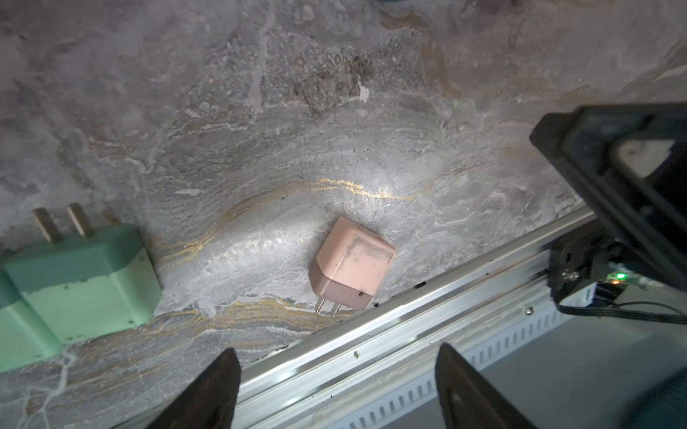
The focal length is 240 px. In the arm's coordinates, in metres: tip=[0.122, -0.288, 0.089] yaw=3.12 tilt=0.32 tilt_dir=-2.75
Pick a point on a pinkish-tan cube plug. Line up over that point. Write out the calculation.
Pinkish-tan cube plug: pixel (351, 262)
Going straight down, the gripper lands at: (307, 261)
Offset right in the image ≈ 0.024 m
Offset up in the image ≈ 0.007 m
Image right, in the arm's axes = (cos(yaw), sin(yaw)) = (cos(3.12), sin(3.12)) = (-1.000, 0.022)
Image up, in the arm's axes = (-sin(yaw), cos(yaw)) = (-0.022, -1.000)
Move = offset right × image right + offset up × image up = 0.024 × (-1.000, 0.022) + 0.007 × (-0.022, -1.000) = (-0.024, -0.006) m
New position = tip + move = (0.122, -0.288) + (-0.024, -0.006) = (0.098, -0.294) m
Length of the move = √((-0.024)² + (-0.006)²) = 0.025 m
Already lined up (within 0.02 m)? 0.025 ≥ 0.02, so no
